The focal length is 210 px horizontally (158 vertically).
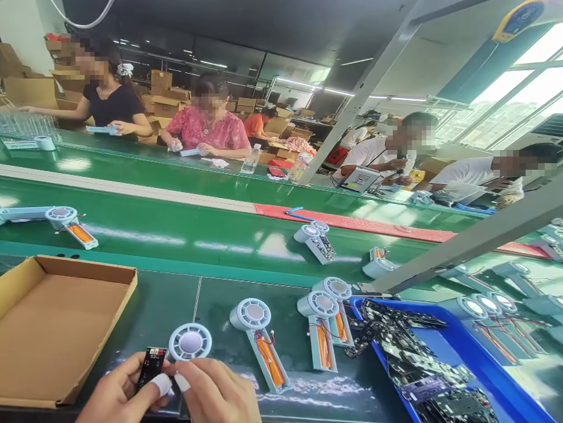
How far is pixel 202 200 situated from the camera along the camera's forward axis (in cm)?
68.4

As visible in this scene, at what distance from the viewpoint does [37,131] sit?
2.223 feet

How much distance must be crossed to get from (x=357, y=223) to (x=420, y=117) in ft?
3.694

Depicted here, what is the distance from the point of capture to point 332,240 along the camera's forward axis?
875mm

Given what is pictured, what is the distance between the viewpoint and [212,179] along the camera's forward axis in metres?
1.320

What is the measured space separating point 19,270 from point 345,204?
56.74 inches

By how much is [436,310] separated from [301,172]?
0.838 m

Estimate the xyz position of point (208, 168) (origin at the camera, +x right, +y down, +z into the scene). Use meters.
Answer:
(-0.367, -0.294, 1.003)

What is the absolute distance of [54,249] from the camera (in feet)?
1.065

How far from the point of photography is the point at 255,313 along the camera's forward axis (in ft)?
1.117

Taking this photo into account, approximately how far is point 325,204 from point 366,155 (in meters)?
0.513

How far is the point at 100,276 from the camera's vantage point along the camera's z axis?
0.296 meters

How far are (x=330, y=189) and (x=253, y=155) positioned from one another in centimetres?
46.2

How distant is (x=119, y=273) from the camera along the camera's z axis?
0.980ft

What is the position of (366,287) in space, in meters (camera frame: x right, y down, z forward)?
(0.204, 0.255, 0.601)

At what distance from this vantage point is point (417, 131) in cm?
166.1

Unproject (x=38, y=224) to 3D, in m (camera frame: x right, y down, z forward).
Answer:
(-0.599, 0.043, 0.370)

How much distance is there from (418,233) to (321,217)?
0.464 metres
